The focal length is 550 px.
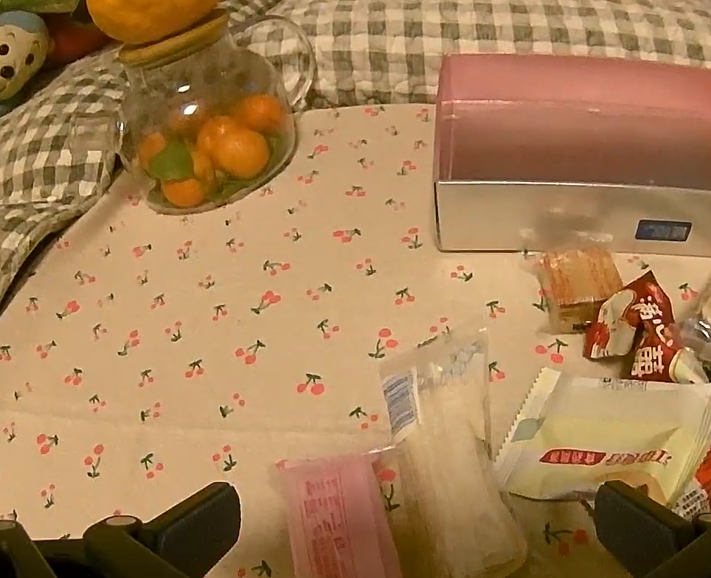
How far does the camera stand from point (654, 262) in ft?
0.891

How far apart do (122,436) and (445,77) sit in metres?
0.324

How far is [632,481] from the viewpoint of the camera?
0.161m

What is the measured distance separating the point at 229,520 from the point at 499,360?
16.0cm

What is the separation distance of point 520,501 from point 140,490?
0.564 ft

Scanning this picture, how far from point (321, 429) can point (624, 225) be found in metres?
0.189

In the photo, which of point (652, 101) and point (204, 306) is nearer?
point (204, 306)

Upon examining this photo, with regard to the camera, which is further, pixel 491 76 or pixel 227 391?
pixel 491 76

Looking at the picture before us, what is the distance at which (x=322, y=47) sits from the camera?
44.3cm

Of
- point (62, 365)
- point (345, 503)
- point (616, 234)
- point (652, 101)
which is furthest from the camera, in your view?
point (652, 101)

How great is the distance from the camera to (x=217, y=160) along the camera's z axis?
1.257 feet

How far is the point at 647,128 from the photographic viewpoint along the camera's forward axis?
0.381 metres

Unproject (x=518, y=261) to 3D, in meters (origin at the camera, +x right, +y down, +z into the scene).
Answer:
(0.090, -0.016, 0.294)

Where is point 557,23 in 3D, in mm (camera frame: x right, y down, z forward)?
(165, -235, 411)

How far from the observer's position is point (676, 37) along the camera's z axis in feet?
1.266

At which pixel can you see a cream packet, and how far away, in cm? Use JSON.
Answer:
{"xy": [614, 440], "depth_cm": 18.3}

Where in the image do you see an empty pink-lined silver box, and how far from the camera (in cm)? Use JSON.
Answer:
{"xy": [636, 219], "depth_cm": 26.4}

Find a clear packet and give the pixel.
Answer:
(459,477)

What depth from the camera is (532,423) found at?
219mm

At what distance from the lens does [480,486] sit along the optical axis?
0.610 feet

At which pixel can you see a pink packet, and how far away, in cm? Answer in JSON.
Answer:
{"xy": [341, 536], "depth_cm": 17.6}
